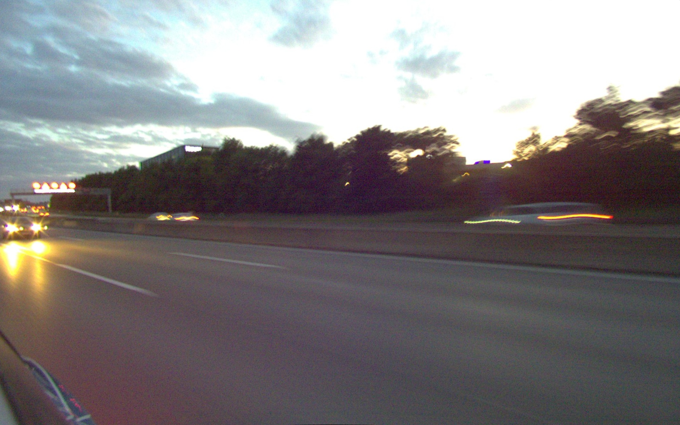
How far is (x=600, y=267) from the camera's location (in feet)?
27.4

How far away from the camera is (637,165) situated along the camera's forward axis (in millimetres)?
29269

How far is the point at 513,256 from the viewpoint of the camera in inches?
378

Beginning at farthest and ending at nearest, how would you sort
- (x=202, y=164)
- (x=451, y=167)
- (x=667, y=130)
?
1. (x=202, y=164)
2. (x=451, y=167)
3. (x=667, y=130)

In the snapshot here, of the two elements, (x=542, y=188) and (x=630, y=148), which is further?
(x=542, y=188)

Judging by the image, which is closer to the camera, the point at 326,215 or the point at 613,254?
the point at 613,254

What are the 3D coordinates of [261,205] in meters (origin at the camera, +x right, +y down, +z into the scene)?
(-11.74, -0.88, 56.73)

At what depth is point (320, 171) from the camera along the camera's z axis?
4982 centimetres

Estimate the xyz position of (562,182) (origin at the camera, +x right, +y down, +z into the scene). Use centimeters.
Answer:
(1984, -244, 3070)

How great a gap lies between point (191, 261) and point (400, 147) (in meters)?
35.3

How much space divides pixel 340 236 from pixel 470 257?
16.5 ft

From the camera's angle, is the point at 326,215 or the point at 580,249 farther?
the point at 326,215

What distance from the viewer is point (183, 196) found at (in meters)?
78.9

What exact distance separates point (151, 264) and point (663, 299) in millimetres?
12198

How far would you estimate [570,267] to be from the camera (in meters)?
8.72

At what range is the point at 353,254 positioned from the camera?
1254cm

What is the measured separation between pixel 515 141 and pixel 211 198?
5831 centimetres

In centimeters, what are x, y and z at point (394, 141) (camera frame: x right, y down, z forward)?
(702, -793, 4146)

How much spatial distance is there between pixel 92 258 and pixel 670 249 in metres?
16.7

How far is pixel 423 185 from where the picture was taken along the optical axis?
44.2 meters

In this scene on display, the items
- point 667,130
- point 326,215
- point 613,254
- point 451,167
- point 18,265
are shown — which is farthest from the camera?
point 326,215

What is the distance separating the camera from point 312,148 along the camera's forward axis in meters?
52.2

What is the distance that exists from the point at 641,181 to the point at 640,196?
217 centimetres
